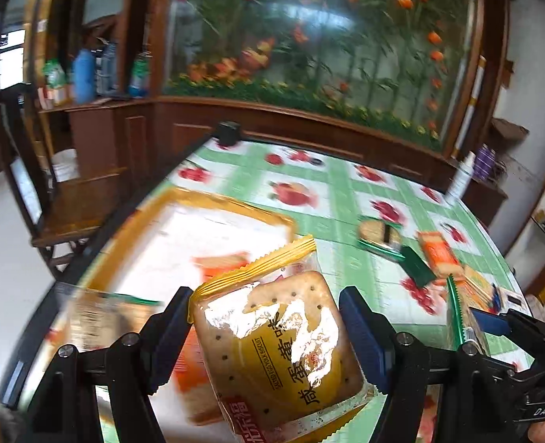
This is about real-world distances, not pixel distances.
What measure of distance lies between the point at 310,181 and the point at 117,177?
838 millimetres

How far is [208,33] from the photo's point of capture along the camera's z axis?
99.5 cm

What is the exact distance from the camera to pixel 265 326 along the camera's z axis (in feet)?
0.338

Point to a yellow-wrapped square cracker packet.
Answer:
[279, 353]

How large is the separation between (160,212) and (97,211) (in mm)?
621

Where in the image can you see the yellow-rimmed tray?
(137,219)

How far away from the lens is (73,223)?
2.089ft

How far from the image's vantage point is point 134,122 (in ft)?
3.831

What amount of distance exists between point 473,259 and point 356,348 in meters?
0.512

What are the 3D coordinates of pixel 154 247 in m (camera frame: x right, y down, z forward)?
(-0.153, 0.033, 0.287)

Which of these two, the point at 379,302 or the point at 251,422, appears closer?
the point at 251,422

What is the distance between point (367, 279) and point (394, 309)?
0.189 ft

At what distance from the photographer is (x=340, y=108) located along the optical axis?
3.942ft

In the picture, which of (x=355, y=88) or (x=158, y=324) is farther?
(x=355, y=88)

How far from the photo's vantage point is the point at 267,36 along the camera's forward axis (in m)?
0.989

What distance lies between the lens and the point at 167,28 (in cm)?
94.2

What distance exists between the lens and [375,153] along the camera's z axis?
1.273 metres

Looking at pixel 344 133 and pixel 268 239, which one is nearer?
pixel 268 239

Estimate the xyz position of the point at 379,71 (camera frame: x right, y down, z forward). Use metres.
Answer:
(0.601, -0.834, 1.072)
